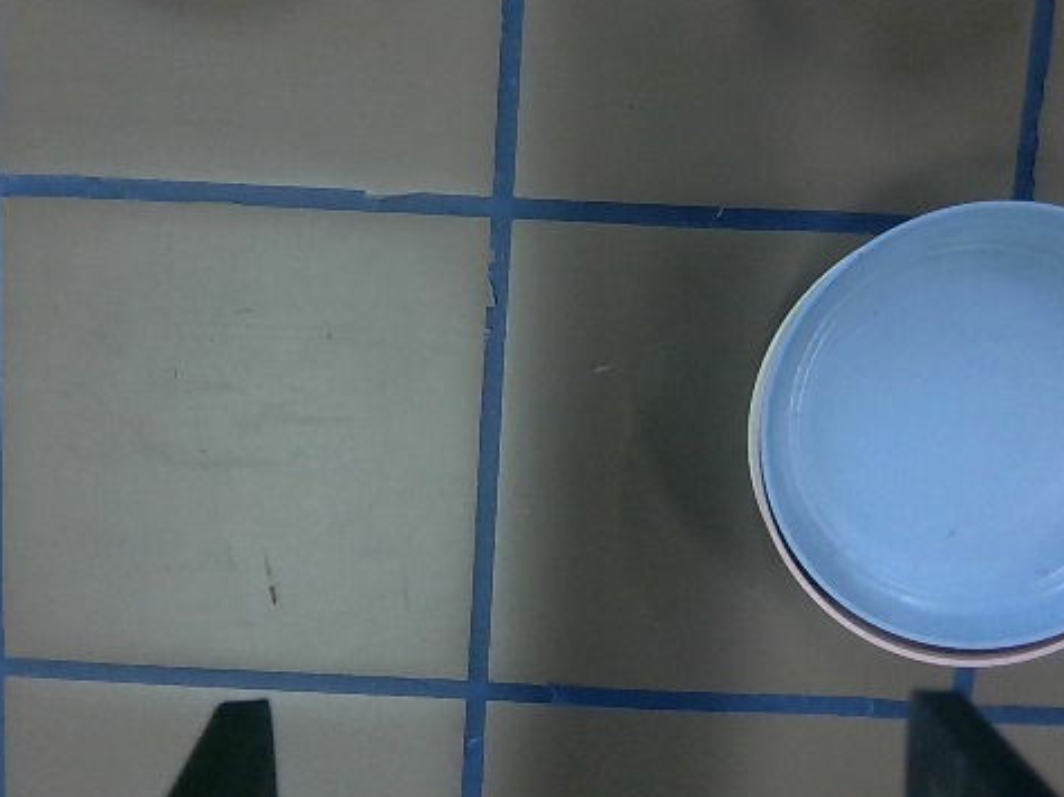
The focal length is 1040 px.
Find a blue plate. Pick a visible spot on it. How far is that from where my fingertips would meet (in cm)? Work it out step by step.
Where the fingertips would meet: pixel (583, 718), depth ~ 16.0 cm
Blue plate: pixel (986, 404), depth ~ 49.1 cm
Forward = object depth - fingertip depth = 49.1 - 16.0 = 33.1 cm
Right of the fingertips ~ 21.6 cm
Down from the fingertips ~ -3.0 cm
Total distance = sqrt(forward**2 + right**2 + down**2) = sqrt(33.1**2 + 21.6**2 + (-3.0)**2) = 39.6 cm
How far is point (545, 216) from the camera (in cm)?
49.0
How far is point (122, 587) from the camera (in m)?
0.516
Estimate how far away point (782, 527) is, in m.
0.473
